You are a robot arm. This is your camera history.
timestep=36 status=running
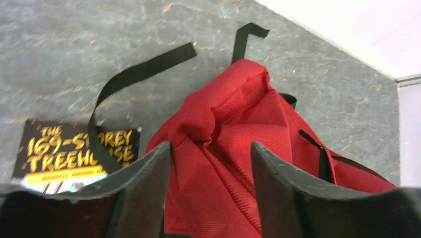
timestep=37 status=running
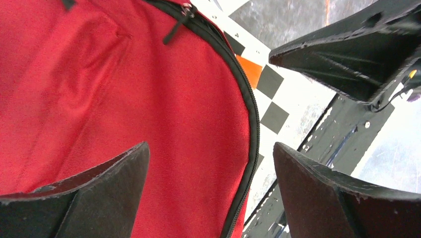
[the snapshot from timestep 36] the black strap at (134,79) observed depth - 327 millimetres
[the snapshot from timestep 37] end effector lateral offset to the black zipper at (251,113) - Right: 32 millimetres
